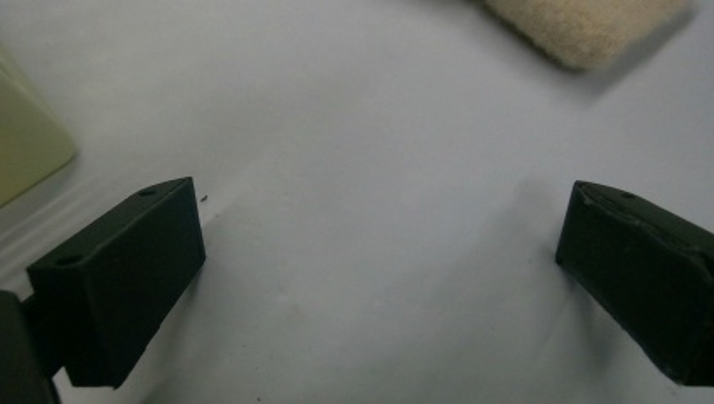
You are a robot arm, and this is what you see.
- Euclidean distance pixel column 221, row 130 to the cream cuff at pixel column 590, row 26 (metres): 0.121
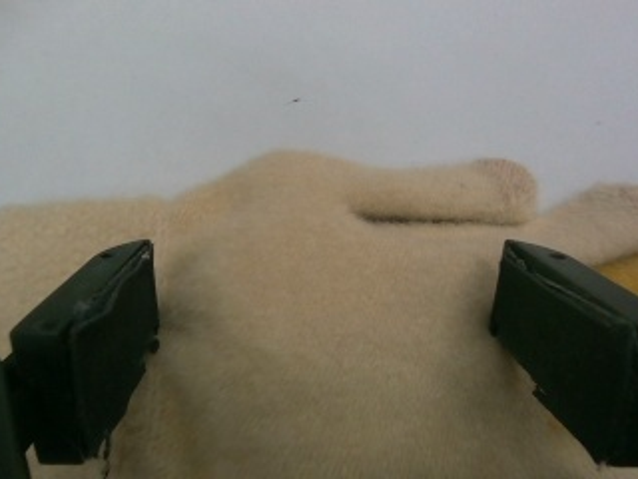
- Euclidean distance the glove at pixel column 316, row 330 to pixel column 202, row 72 (metres): 0.117
